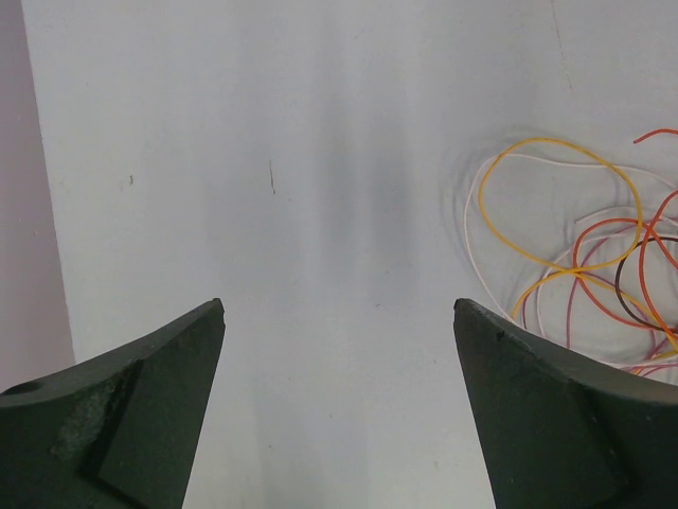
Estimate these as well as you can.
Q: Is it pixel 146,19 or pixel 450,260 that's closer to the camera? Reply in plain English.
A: Comparing how far pixel 146,19 and pixel 450,260 are from the camera, the nearer is pixel 450,260.
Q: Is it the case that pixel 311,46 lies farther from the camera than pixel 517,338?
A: Yes.
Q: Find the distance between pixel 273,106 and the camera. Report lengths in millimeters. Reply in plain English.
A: As far as I can tell, pixel 273,106 is 307 mm from the camera.
